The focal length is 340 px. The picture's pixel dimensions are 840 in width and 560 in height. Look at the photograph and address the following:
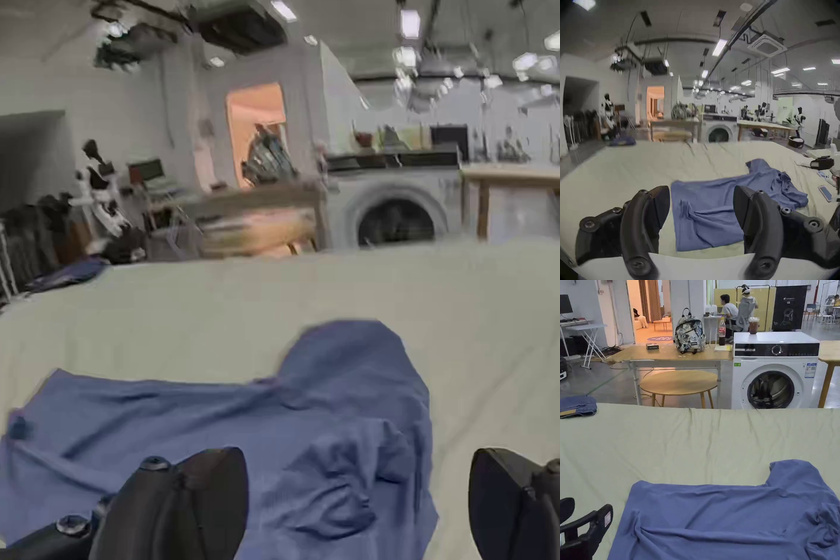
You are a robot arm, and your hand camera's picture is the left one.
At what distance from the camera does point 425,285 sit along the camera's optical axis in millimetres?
633

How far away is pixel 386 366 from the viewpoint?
0.40 metres

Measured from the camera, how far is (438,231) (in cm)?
135.5

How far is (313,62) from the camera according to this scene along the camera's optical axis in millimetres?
5502

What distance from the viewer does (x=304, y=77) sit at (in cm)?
565.3

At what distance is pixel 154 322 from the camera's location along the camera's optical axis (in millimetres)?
706

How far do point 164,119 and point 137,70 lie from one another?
116.2 cm

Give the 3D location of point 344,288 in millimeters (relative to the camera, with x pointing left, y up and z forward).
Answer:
(-133, -19, 694)

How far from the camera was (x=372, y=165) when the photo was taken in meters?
1.33

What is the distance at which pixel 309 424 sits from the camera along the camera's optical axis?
0.35 m

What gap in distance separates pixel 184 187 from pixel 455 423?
20.954ft

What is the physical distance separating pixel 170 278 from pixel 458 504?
3.037 feet

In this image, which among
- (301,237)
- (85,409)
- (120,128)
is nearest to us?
(85,409)

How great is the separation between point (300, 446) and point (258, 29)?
6.26 m

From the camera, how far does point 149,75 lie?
18.841ft

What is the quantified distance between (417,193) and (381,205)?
6.62 inches

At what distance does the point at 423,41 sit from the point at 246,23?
4.24 meters

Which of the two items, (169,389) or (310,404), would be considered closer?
(310,404)

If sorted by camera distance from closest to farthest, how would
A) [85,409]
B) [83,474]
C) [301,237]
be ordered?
[83,474], [85,409], [301,237]

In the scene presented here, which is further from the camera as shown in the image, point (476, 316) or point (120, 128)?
point (120, 128)

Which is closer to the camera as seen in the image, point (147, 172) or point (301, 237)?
point (301, 237)

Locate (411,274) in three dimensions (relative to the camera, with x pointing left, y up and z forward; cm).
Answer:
(-28.7, 1.5, 69.9)

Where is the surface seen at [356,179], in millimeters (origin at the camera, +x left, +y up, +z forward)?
(-310, 431, 1371)
